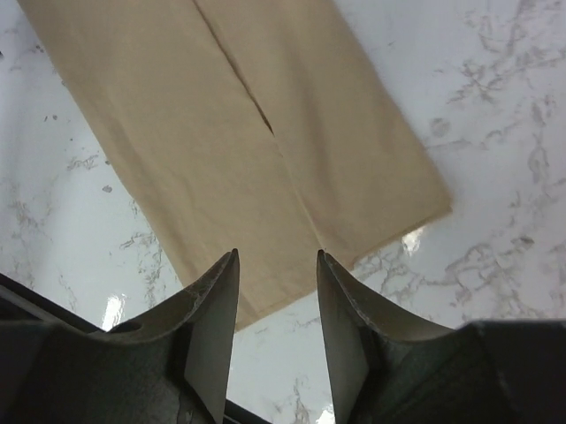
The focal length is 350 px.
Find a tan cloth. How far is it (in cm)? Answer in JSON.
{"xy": [231, 150], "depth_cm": 28.0}
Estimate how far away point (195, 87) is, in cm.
27.9
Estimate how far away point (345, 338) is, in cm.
8.6
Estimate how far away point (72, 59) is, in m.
0.31
